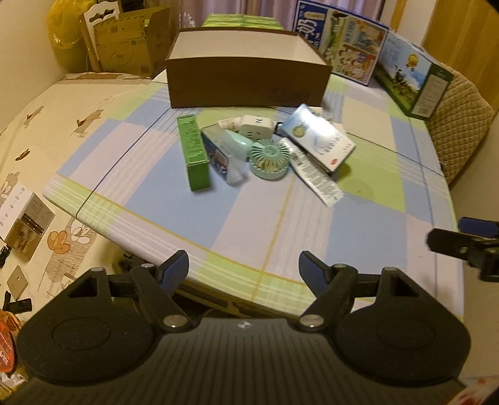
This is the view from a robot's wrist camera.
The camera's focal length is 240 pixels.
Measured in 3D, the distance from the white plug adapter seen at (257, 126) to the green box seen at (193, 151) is 13 cm.
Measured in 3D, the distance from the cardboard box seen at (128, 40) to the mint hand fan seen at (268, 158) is 116 cm.
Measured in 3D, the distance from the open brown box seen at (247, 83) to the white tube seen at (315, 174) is 23 cm.
